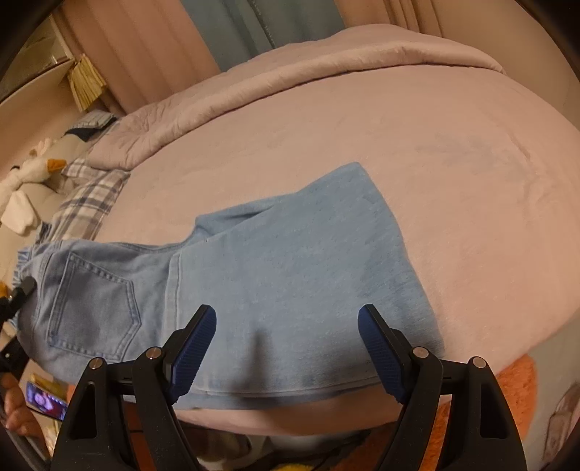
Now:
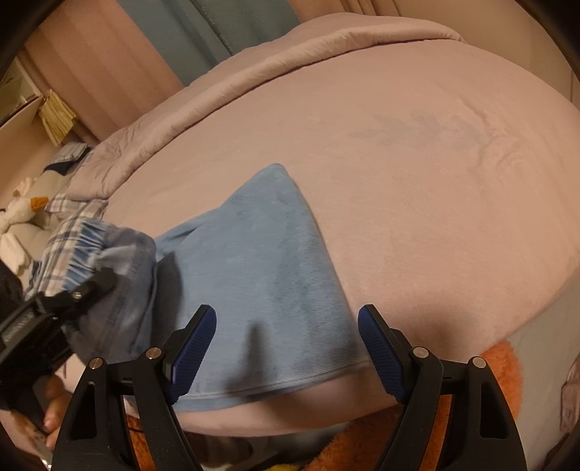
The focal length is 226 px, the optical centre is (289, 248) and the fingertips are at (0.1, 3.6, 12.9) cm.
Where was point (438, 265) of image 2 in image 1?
[497, 277]
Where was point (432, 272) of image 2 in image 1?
[493, 282]
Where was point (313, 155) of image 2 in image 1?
[380, 160]
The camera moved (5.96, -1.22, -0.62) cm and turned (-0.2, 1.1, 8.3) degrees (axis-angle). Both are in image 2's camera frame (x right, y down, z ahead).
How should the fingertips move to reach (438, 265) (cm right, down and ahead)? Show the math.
Same point in image 1: (497, 277)
Lens distortion: too large to triangulate
Depth ≈ 12.5 cm
Right of the camera ≈ 9.8 cm
Down from the camera ≈ 1.1 cm
From the fingertips = (right, down, depth) − fingertips = (9.8, 1.1, 12.5) − (0.1, 3.6, 12.9) = (9.7, -2.5, -0.4) cm
Between the fingers? no
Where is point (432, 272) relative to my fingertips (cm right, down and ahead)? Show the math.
Same point in image 1: (493, 282)
Lens distortion: too large to triangulate
Depth ≈ 12.5 cm
Right of the camera ≈ 9.3 cm
Down from the camera ≈ 1.5 cm
From the fingertips = (right, down, depth) − fingertips = (9.3, 1.5, 12.5) − (0.1, 3.6, 12.9) = (9.2, -2.1, -0.4) cm
Between the fingers? no
